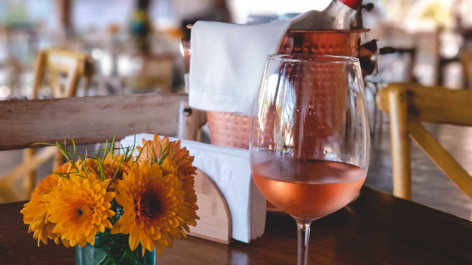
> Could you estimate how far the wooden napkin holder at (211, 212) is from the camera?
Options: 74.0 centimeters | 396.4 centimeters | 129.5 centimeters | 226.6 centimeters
74.0 centimeters
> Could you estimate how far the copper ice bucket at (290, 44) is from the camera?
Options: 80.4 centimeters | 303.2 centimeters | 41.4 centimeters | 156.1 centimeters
80.4 centimeters
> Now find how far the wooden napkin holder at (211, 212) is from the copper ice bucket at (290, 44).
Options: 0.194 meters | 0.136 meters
0.194 meters
